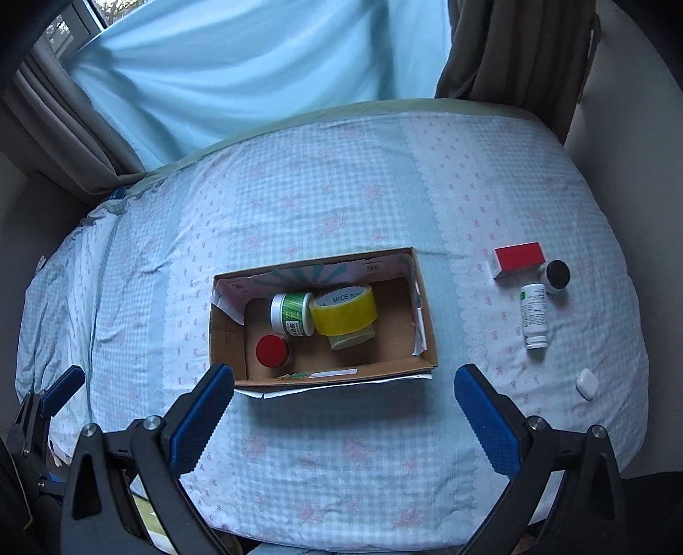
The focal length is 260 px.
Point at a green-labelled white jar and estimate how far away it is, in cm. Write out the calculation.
Pixel: (291, 314)
Endpoints: (290, 293), (293, 336)
Size in pixels = √((293 - 290)² + (336 - 293)²) = 43 px
Real size ≈ 6.5 cm
Depth = focal length · real size / size in pixels = 260 · 6.5 / 43 = 39.3 cm
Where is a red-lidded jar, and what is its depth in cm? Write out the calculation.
Pixel: (272, 351)
Endpoints: (272, 334), (272, 368)
Size in pixels = 368 - 334 = 34 px
Real size ≈ 5.4 cm
Depth = focal length · real size / size in pixels = 260 · 5.4 / 34 = 41.3 cm
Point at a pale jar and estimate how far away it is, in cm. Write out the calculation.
Pixel: (351, 340)
Endpoints: (330, 344), (374, 331)
Size in pixels = √((374 - 330)² + (344 - 331)²) = 46 px
Real size ≈ 6.6 cm
Depth = focal length · real size / size in pixels = 260 · 6.6 / 46 = 37.3 cm
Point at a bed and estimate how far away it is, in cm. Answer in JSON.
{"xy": [342, 205], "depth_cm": 49.5}
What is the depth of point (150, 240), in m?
0.587
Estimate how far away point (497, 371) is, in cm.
35.4
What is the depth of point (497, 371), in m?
0.354
